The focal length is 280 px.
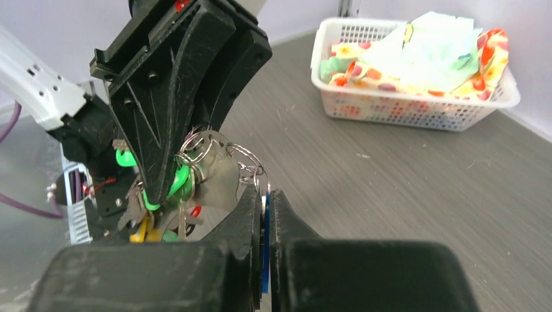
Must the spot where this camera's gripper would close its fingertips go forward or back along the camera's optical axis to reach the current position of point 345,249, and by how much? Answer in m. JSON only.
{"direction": "back", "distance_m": 0.115}

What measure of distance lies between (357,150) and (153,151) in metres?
0.424

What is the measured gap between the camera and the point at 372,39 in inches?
25.24

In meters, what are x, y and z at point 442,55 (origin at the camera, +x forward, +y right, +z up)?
(0.566, 0.344, 0.211)

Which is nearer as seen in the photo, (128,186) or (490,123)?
(128,186)

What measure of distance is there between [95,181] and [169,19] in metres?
0.429

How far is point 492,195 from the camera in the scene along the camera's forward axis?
1.527 ft

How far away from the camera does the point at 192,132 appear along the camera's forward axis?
0.595 feet

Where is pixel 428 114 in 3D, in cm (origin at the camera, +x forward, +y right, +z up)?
(51.2, 28.6, 8.3)

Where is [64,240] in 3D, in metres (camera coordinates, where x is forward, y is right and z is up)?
(0.434, -0.325, -0.127)

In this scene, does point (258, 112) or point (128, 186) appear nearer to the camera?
point (128, 186)

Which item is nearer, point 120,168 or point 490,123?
point 120,168

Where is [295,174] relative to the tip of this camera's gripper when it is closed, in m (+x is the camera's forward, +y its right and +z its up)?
(0.355, 0.043, -0.009)

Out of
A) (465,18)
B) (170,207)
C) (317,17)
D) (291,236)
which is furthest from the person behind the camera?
(317,17)

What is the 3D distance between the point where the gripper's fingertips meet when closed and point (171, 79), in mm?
84

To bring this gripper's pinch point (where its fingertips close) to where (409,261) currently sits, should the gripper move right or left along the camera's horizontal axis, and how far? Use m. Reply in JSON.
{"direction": "right", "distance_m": 0.019}

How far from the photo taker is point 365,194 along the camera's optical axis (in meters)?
0.474

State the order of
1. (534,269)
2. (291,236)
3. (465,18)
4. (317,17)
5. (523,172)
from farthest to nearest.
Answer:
1. (317,17)
2. (465,18)
3. (523,172)
4. (534,269)
5. (291,236)

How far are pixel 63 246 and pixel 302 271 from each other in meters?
0.524

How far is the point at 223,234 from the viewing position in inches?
3.34

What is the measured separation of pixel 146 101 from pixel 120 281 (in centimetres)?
17.2

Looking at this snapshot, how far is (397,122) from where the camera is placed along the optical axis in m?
0.558

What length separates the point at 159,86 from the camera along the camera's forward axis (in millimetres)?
182

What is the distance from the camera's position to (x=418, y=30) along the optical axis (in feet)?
1.955

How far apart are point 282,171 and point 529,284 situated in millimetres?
386

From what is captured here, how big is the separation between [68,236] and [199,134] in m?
0.404

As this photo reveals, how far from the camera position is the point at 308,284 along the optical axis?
32mm
